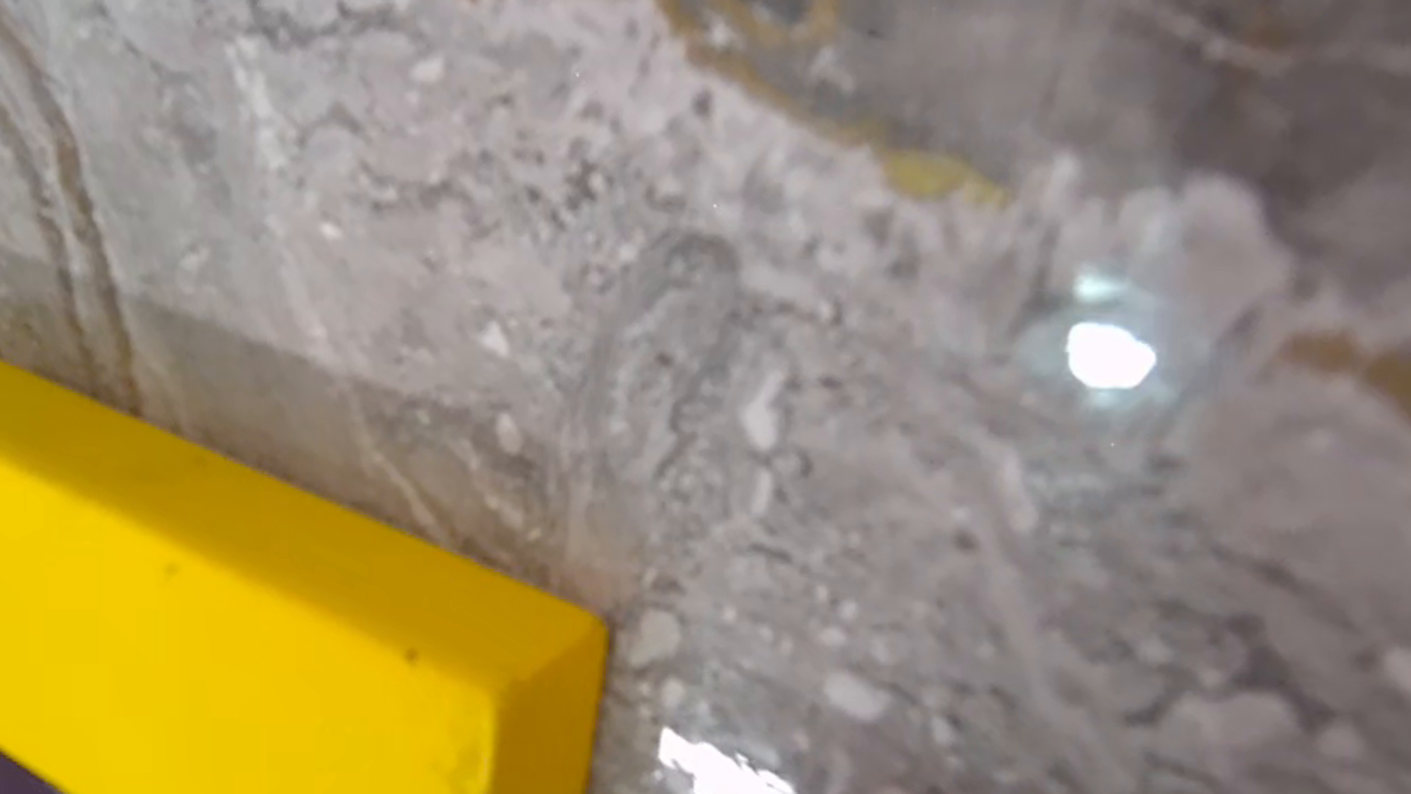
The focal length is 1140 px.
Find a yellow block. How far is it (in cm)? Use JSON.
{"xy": [286, 688], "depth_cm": 8.4}
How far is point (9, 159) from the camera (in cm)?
11.0
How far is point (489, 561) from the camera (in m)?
0.091
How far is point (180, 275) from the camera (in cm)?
10.2
